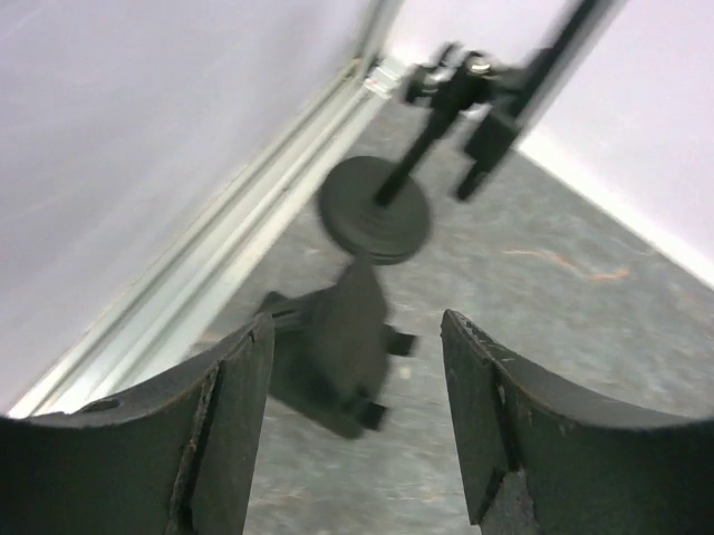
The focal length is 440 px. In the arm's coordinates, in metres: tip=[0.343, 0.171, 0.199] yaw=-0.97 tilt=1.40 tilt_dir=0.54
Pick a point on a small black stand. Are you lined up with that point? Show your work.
Small black stand: at (336, 344)
Going straight down, the gripper lands at: (274, 419)
Error right in the picture ≈ 0.012 m
Error up in the picture ≈ 0.018 m
Picture right, in the arm's axes = (cos(yaw), sin(yaw)) = (cos(-0.97), sin(-0.97)) = (0.565, -0.825)
Picture up, in the arm's axes = (-sin(yaw), cos(yaw)) = (0.825, 0.565)
Move = error right × picture right + error up × picture up = 0.012 × (0.565, -0.825) + 0.018 × (0.825, 0.565) = (0.022, 0.000) m
Goal = tip + move = (0.343, 0.171) + (0.022, 0.000) = (0.365, 0.171) m
Distance to move = √(0.022² + 0.000²) = 0.022 m
Lined up (within 0.02 m)? 0.022 ≥ 0.02, so no
